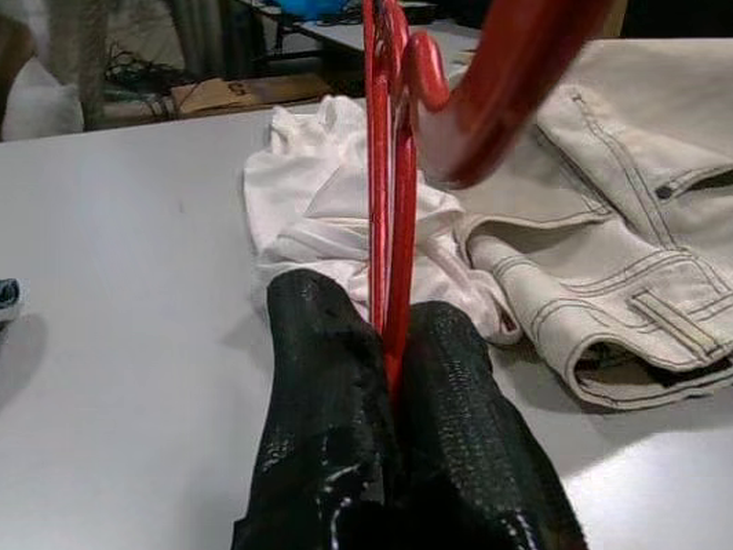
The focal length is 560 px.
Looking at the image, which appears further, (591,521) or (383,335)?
(591,521)

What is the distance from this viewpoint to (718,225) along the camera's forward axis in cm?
31.6

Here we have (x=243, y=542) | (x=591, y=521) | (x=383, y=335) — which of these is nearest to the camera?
(x=243, y=542)

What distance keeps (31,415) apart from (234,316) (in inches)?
4.66

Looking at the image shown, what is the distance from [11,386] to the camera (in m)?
0.279

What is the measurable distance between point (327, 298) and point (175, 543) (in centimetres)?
17.6

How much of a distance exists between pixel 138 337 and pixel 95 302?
0.169ft

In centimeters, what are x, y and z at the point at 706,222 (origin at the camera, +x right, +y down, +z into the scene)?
(19.0, -2.9, 31.7)

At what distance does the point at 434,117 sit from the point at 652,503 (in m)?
0.223

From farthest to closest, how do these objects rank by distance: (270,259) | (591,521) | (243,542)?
(270,259) → (591,521) → (243,542)

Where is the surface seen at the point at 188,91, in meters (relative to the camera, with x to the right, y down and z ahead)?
(-0.423, -0.434, 1.291)

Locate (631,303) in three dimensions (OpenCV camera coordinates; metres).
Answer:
(0.140, 0.015, 0.297)

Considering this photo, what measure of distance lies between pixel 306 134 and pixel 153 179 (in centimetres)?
15.4

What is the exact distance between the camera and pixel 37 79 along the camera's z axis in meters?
1.155

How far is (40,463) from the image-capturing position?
240 millimetres

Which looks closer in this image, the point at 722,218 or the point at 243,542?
the point at 243,542

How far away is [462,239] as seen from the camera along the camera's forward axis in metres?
0.332

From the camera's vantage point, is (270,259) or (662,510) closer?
(662,510)

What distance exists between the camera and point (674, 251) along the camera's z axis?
1.030ft

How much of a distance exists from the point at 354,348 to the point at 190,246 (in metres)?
0.358

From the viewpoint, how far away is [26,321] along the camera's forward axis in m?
0.324

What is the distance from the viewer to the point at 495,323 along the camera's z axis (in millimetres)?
298

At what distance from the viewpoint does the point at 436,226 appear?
0.301 metres
